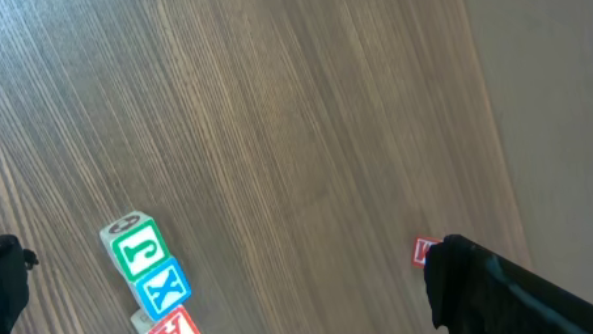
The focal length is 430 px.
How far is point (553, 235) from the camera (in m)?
0.514
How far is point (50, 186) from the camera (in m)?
0.263
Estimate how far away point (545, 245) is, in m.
0.528
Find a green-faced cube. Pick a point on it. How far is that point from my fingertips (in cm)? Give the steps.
Where the fingertips would meet: pixel (229, 258), depth: about 9.5 cm
Green-faced cube: pixel (132, 239), depth: about 25.7 cm
Ahead = object depth - fingertip depth = 25.7 - 9.5 = 16.2 cm
Right of the fingertips: about -6.0 cm
Down from the fingertips: about 4.6 cm
Straight-line distance = sqrt(ahead^2 + right^2 + down^2) = sqrt(16.2^2 + (-6.0)^2 + 4.6^2) = 17.9 cm
